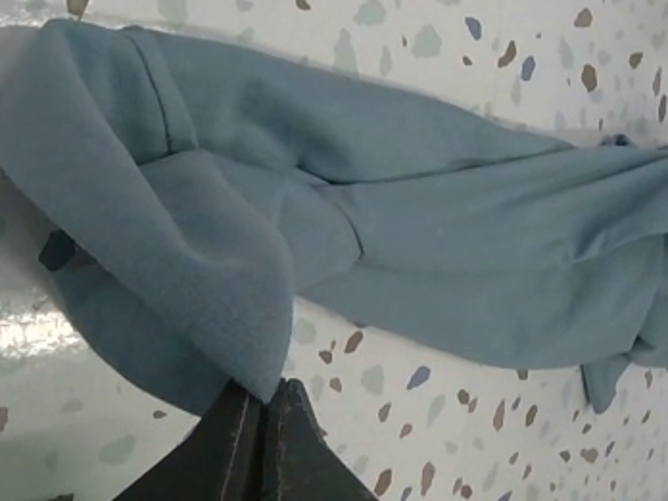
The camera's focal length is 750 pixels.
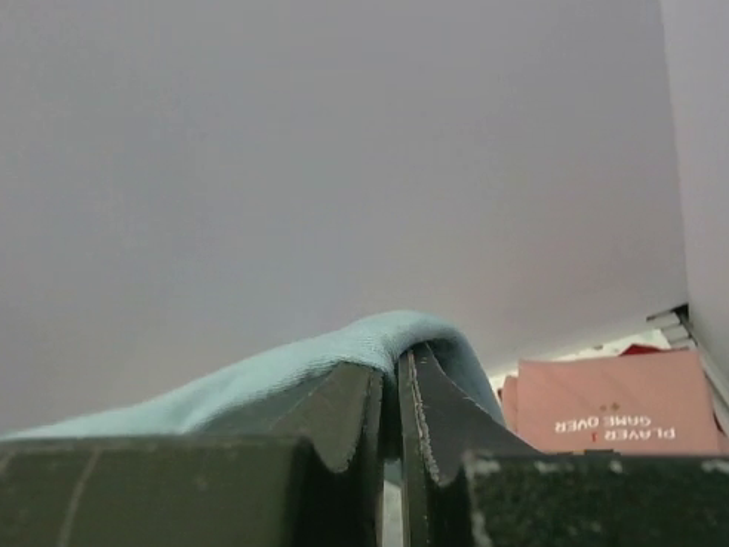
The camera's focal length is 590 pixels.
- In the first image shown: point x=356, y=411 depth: 0.385 m.
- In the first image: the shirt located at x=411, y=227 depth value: 0.368 m.
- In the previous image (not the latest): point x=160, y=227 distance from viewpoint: 0.187 m.
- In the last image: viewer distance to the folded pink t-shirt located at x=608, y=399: 0.731 m.
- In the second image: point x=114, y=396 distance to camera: 0.967 m.
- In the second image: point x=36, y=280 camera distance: 0.831 m.
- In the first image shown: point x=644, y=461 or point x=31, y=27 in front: Point x=31, y=27.
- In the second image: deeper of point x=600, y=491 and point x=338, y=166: Point x=338, y=166.
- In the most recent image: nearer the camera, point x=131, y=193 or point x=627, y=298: Point x=131, y=193.
